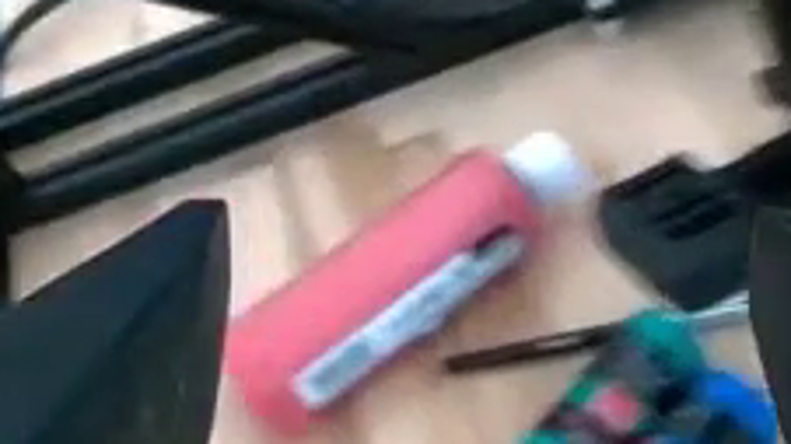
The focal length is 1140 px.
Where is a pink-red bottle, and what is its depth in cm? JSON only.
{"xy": [372, 298], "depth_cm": 43.6}
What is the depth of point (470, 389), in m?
0.448
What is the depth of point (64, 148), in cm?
57.6
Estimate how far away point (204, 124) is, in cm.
55.4
